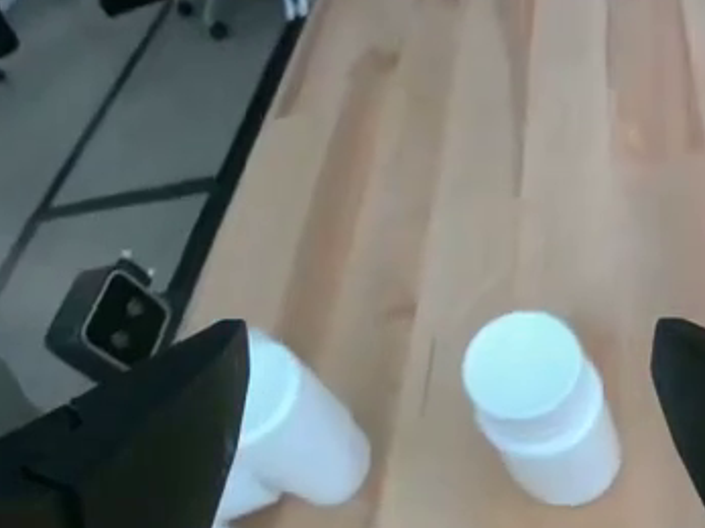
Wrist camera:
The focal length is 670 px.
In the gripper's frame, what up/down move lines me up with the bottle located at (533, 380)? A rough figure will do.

5 cm down

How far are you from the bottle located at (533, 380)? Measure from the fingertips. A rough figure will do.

9 cm

